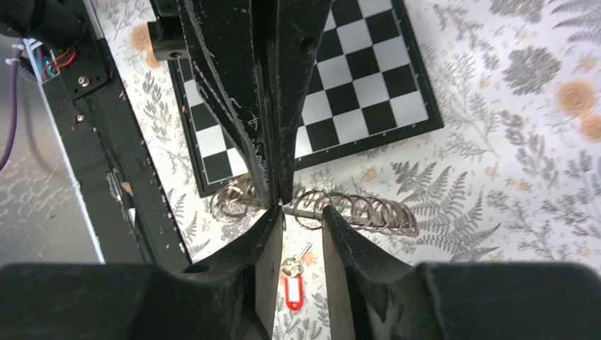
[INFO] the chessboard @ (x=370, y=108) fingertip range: 0.26 metres
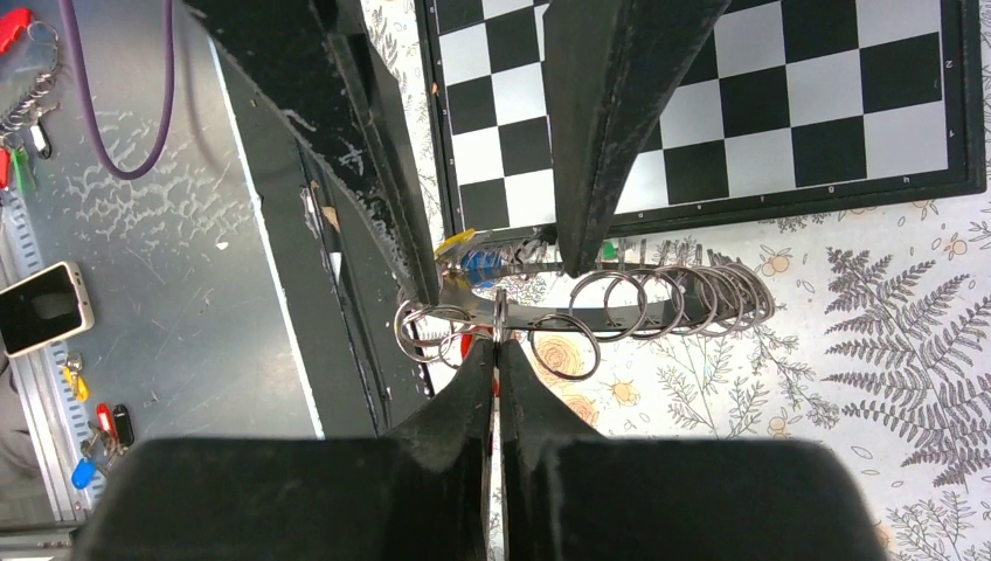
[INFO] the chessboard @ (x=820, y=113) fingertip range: 0.25 metres
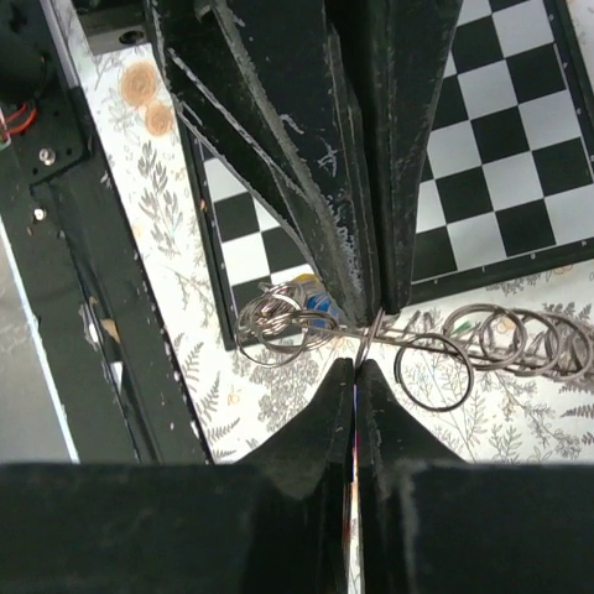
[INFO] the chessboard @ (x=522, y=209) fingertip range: 0.28 metres
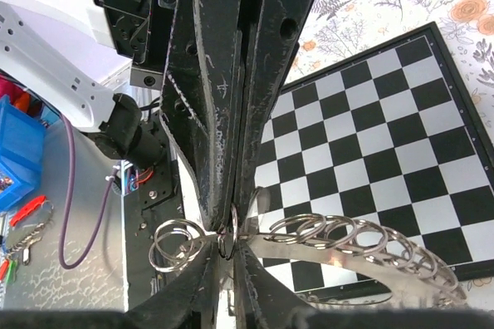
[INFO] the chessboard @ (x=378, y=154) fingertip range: 0.33 metres
